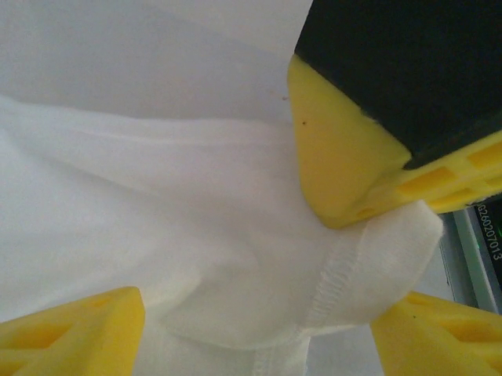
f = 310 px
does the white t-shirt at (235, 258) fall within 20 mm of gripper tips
no

